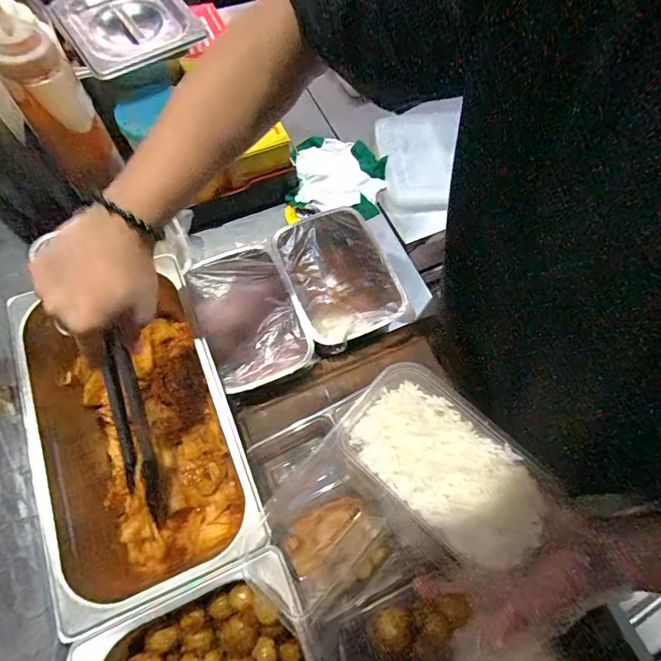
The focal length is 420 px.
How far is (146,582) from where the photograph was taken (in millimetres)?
413

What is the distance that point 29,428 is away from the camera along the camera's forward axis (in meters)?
0.388

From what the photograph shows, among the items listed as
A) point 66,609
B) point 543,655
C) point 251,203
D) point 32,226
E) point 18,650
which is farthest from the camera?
point 251,203

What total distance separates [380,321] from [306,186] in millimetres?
294

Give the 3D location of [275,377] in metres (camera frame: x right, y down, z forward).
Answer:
(-0.064, 0.054, 0.488)

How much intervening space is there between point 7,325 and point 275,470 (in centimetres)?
30.6

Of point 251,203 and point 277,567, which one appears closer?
point 277,567

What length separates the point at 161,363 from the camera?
51.5 centimetres

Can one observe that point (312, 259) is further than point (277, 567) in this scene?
Yes

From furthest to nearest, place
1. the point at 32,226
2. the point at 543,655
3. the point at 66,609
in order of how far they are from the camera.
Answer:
the point at 32,226
the point at 543,655
the point at 66,609

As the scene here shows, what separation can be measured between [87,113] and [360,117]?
0.455 m

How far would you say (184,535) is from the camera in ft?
1.498

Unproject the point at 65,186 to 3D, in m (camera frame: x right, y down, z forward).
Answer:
(-0.349, -0.189, 0.551)

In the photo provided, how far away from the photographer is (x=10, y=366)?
1.292ft

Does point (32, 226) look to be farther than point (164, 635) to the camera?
Yes

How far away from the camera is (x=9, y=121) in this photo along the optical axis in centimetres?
49.4

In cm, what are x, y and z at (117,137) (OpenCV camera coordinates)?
(-30.5, -27.5, 59.9)

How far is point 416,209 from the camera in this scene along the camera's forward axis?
2.203 feet

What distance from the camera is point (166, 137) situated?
0.310 meters

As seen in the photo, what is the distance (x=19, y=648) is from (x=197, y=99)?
397 millimetres

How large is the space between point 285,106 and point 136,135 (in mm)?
380

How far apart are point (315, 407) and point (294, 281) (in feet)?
0.541

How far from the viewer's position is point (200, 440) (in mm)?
490
